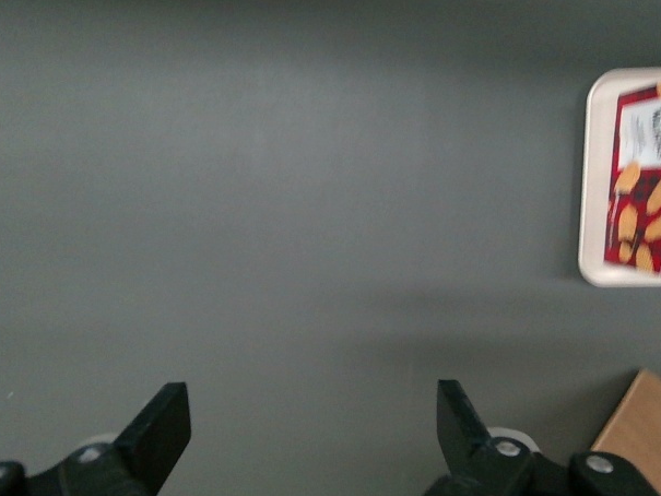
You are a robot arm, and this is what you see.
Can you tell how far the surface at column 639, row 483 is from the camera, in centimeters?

8.7

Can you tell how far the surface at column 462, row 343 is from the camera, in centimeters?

57.3

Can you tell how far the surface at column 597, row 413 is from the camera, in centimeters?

57.3

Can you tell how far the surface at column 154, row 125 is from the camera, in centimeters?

56.0

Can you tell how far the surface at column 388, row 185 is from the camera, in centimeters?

55.0

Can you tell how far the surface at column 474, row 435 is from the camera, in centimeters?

11.1

